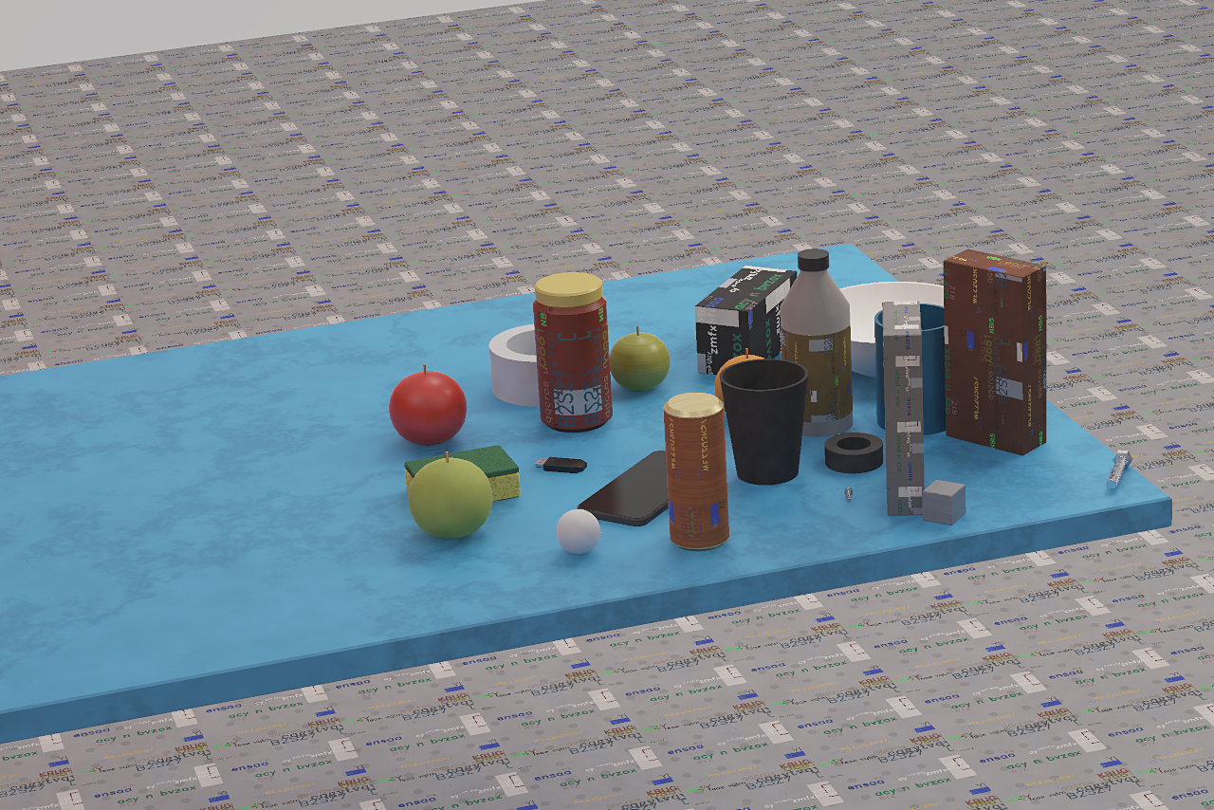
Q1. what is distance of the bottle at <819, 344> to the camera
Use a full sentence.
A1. Relative to the camera, the bottle at <819, 344> sits at a depth of 9.8 ft.

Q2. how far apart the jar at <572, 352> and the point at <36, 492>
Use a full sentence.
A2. Taking depth into account, the jar at <572, 352> and the point at <36, 492> are 1.7 ft apart.

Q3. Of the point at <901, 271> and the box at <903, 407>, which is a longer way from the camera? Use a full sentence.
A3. Of the point at <901, 271> and the box at <903, 407>, the one sitting further away is the point at <901, 271>.

